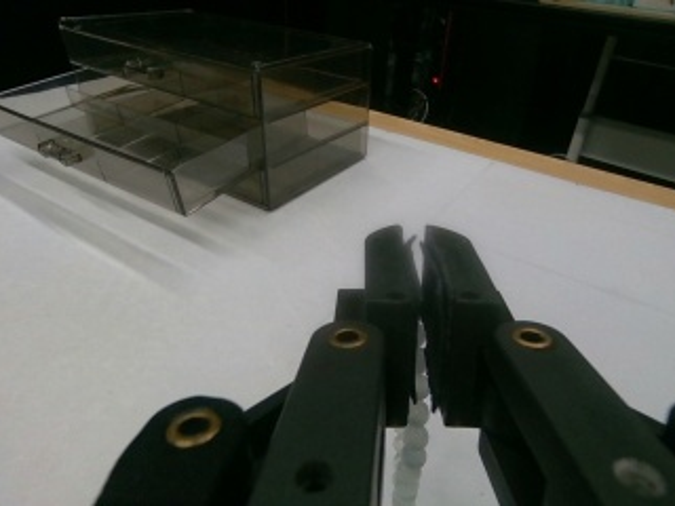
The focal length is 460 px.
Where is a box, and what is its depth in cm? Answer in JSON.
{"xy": [216, 72], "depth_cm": 31.0}
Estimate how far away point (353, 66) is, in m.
0.369
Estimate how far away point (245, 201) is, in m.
0.355
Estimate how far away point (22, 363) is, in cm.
21.9
